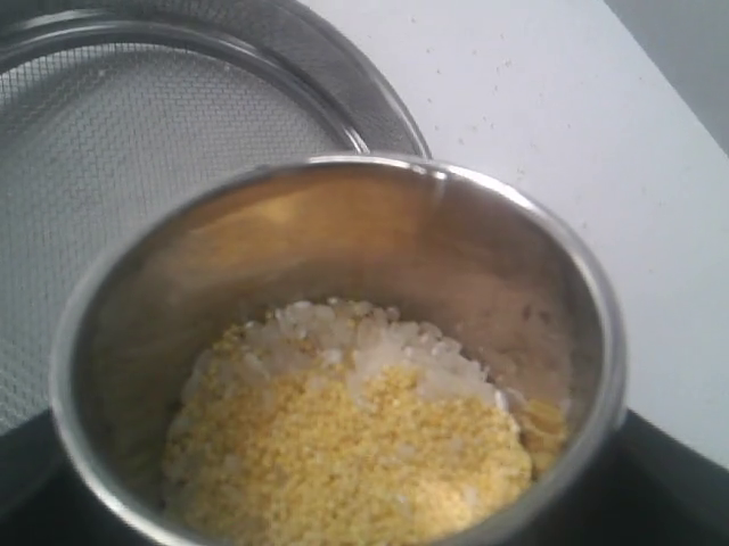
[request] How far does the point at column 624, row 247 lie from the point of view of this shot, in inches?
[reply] 12.8 inches
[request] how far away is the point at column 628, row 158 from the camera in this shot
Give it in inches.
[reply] 13.5 inches
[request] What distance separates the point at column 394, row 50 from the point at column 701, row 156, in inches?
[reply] 8.6 inches
